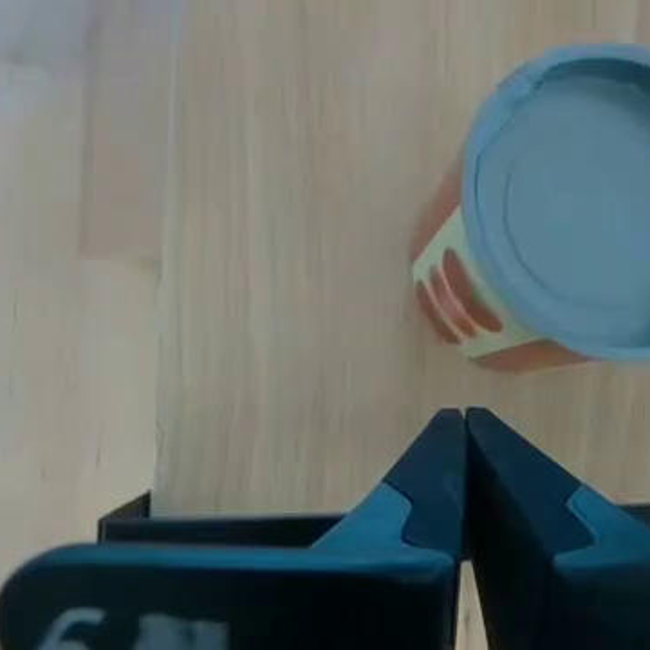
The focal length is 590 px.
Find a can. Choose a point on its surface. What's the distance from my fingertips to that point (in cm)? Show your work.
Where the fingertips would meet: at (458, 433), depth ≈ 11.0 cm
Can: at (589, 244), depth ≈ 11.5 cm
Forward = object depth - fingertip depth = 11.5 - 11.0 = 0.5 cm
Right of the fingertips ≈ 2.6 cm
Down from the fingertips ≈ -3.6 cm
Total distance = sqrt(forward^2 + right^2 + down^2) = sqrt(0.5^2 + 2.6^2 + (-3.6)^2) = 4.5 cm
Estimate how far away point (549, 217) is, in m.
0.114
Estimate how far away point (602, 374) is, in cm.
16.7
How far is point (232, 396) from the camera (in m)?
0.151
